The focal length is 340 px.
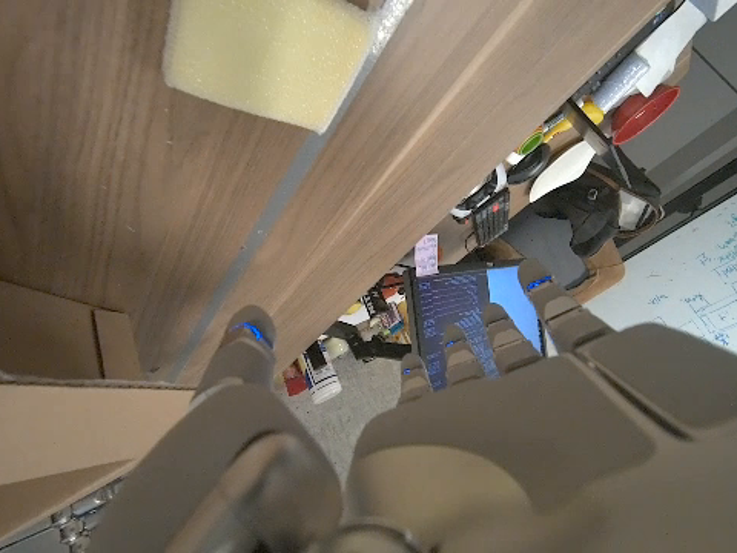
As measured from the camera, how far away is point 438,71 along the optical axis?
274 mm

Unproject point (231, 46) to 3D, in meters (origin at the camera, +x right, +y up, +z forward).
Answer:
(-0.069, 0.107, 0.183)

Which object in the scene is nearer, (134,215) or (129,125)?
(129,125)

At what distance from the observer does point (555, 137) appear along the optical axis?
2.726 feet

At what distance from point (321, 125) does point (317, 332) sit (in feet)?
1.554

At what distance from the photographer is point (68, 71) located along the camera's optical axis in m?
0.177

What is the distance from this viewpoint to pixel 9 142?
0.626 feet

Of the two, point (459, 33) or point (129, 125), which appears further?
point (459, 33)

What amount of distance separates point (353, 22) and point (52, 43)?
5.65 inches

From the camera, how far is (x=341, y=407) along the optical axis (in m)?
1.451

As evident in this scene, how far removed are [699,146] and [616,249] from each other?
1.947 feet

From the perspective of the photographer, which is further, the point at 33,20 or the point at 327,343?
the point at 327,343

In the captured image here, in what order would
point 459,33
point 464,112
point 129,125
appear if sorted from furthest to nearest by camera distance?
point 464,112 > point 459,33 > point 129,125

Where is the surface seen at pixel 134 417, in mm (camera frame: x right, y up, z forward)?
(-141, -79, 211)

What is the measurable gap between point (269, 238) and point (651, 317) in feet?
6.091

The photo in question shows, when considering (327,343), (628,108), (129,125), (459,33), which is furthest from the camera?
(327,343)

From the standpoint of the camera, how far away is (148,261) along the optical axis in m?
0.307

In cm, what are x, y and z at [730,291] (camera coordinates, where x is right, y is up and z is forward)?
(151.2, -5.6, 133.5)

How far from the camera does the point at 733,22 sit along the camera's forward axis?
4.779ft

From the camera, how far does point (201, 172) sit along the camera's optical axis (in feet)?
0.843

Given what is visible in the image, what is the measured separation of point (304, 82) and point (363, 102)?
0.210ft

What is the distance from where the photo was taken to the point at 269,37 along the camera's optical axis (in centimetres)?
18.7
